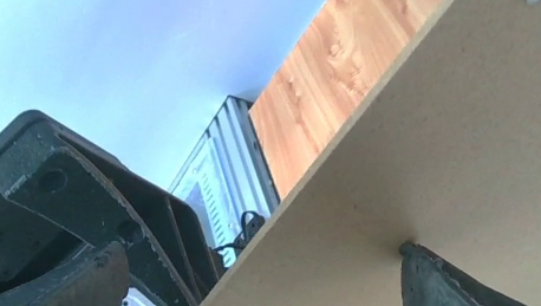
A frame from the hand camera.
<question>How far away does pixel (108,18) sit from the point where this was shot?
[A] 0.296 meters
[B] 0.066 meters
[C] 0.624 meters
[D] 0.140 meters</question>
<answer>C</answer>
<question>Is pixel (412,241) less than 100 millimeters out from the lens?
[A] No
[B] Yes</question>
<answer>A</answer>
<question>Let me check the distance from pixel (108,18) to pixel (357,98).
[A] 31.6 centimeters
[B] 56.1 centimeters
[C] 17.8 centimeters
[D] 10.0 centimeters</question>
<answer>A</answer>
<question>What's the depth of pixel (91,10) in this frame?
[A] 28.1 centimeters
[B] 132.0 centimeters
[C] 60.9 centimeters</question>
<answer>C</answer>
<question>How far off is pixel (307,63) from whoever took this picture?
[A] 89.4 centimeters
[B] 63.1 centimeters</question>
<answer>B</answer>
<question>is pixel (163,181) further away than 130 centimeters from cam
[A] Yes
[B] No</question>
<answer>B</answer>
